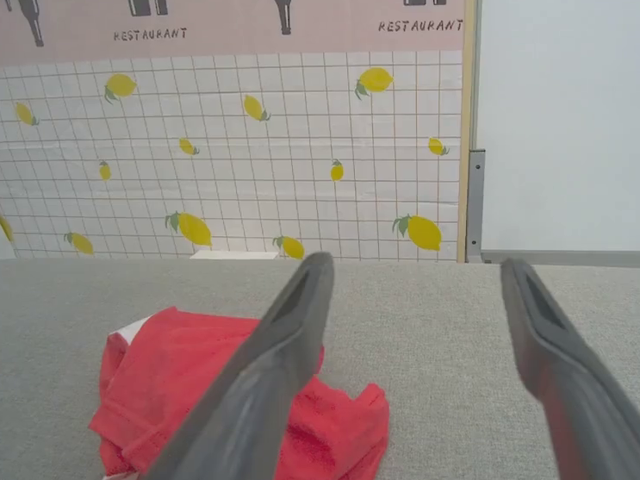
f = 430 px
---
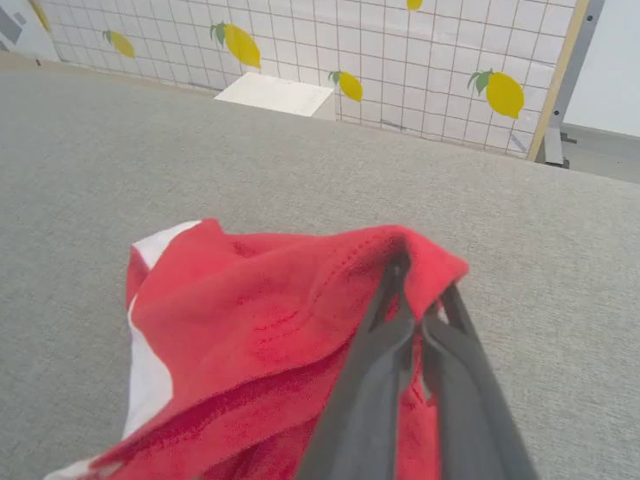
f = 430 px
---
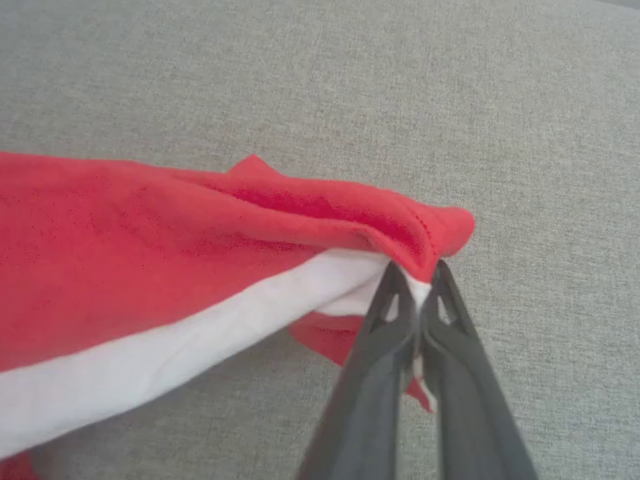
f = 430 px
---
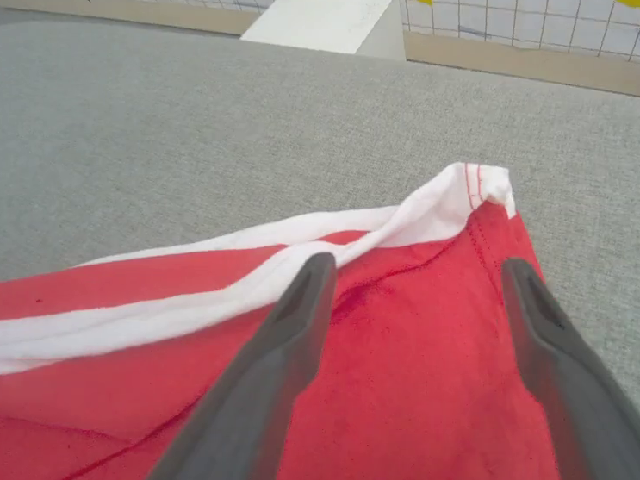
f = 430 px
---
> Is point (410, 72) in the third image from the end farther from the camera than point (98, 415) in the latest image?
Yes.
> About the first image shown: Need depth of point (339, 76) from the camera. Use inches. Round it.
36 inches.
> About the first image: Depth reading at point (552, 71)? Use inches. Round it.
35 inches.
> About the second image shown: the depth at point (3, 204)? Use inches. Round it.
15 inches.
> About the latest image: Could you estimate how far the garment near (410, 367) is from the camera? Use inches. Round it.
6 inches.
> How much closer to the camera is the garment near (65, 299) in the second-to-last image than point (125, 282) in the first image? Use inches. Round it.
15 inches.
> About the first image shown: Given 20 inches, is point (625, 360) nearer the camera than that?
Yes.
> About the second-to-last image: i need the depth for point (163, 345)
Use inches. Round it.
6 inches.
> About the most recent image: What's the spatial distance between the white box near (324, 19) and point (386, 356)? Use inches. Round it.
28 inches.
